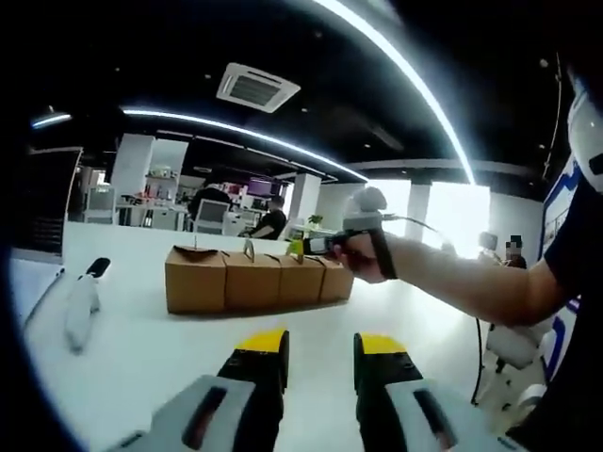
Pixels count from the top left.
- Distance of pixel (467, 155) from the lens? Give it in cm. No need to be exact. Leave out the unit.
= 259
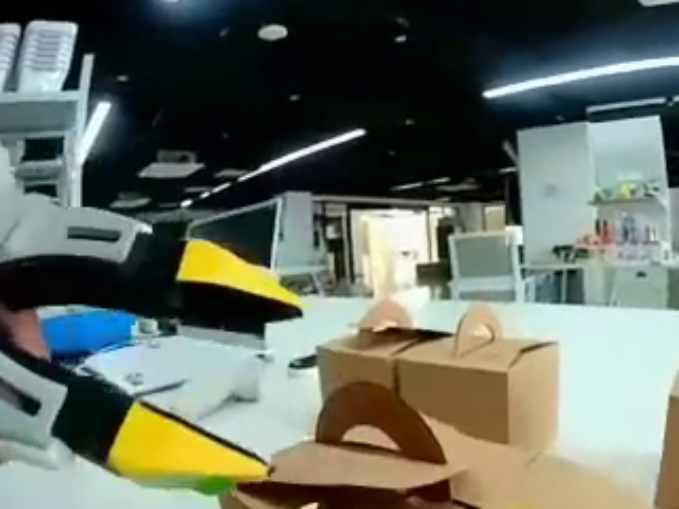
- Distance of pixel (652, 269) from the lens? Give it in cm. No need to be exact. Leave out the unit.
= 247
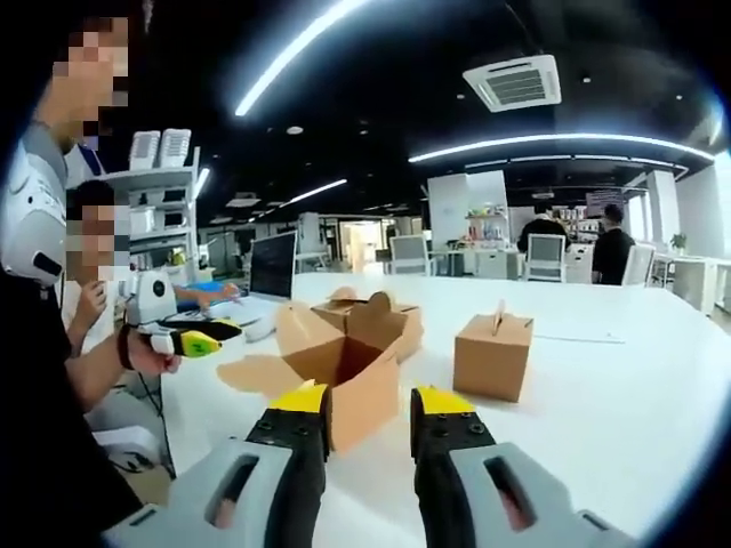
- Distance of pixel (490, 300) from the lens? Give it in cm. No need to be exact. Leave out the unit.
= 70
